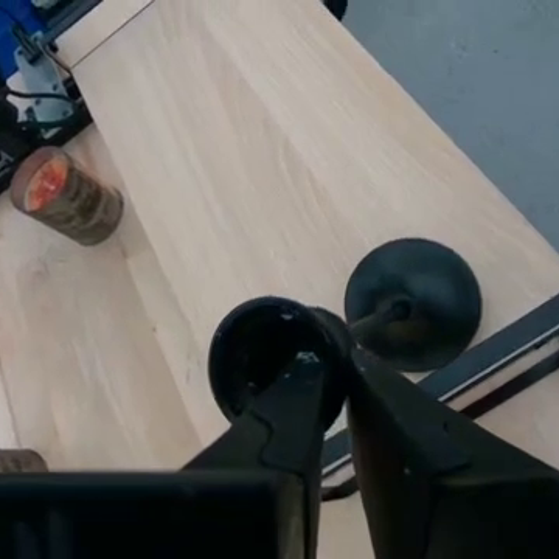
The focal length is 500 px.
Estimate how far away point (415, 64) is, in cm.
144.5
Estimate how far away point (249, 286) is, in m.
0.311
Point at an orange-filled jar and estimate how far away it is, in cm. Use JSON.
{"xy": [56, 193], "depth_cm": 49.6}
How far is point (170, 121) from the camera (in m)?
0.378
